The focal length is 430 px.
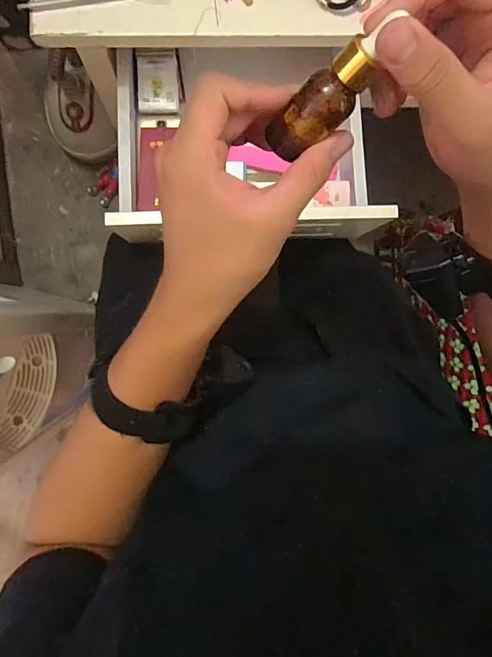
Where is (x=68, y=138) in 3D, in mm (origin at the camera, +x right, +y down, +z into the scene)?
(-437, -471, 1000)

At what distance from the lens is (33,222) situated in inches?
45.31

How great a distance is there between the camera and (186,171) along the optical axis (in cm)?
19.9

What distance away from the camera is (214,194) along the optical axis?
207 millimetres

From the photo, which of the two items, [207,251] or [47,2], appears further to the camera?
[47,2]

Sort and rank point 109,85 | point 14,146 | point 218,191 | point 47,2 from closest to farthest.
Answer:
point 218,191, point 47,2, point 109,85, point 14,146

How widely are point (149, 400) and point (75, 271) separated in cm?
103.5

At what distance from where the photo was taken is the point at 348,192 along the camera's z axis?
1.799 ft

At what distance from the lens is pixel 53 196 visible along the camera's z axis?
1.143 m

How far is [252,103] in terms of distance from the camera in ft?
0.660

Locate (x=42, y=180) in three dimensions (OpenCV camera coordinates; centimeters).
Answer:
(-55.8, -40.9, 113.0)

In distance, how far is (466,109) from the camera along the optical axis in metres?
0.176

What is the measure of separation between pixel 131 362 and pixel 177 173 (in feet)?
0.385

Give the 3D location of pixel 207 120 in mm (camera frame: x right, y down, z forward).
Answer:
(-18, -99, 191)

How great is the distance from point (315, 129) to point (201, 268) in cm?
9.3

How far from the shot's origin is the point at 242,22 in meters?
0.443

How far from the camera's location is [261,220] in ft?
0.718

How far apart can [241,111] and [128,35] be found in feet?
1.130

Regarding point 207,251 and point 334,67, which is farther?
point 207,251

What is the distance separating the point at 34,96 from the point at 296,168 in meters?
1.280

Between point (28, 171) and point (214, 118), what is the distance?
3.728ft

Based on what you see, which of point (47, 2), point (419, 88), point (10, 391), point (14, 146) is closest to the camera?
point (419, 88)

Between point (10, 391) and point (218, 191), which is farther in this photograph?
point (10, 391)
